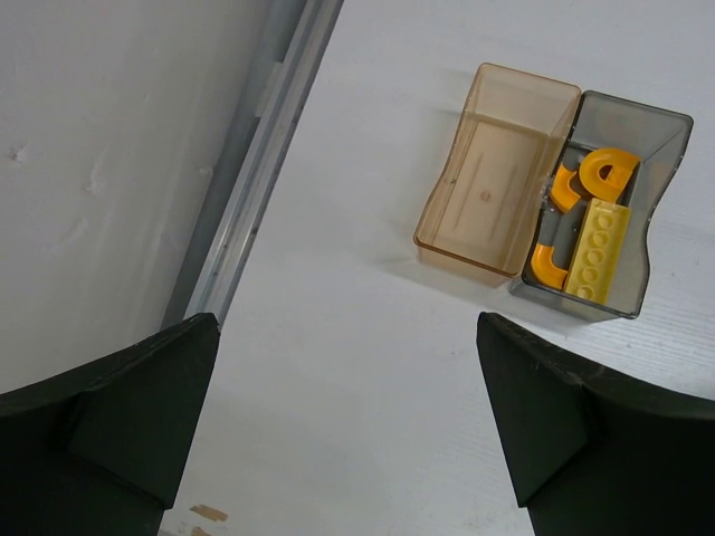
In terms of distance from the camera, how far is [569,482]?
8.5cm

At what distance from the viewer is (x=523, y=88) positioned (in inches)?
13.75

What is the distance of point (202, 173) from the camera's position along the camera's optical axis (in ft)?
1.53

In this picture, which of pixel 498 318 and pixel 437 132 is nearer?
pixel 498 318

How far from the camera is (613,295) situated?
32.8 centimetres

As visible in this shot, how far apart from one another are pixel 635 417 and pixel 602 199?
13.79 inches

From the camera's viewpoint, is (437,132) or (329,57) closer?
(437,132)

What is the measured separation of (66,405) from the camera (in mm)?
76

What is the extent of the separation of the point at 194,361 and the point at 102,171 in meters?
0.26

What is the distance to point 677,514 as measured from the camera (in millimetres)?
60

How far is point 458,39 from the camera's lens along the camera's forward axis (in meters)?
0.42

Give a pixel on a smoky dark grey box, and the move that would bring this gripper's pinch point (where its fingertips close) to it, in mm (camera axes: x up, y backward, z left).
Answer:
[654,168], offset (101, -196, -240)

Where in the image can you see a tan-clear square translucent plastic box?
(492, 168)

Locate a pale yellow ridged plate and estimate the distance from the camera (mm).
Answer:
(598, 251), 351 mm

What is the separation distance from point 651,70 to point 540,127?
121 millimetres

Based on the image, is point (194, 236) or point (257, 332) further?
point (194, 236)

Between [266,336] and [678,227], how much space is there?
0.36 m

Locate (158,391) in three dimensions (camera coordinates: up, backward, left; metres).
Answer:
(-0.029, -0.109, 0.051)

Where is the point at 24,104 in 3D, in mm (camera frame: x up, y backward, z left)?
(100, -254, 198)

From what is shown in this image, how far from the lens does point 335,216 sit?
0.40 m
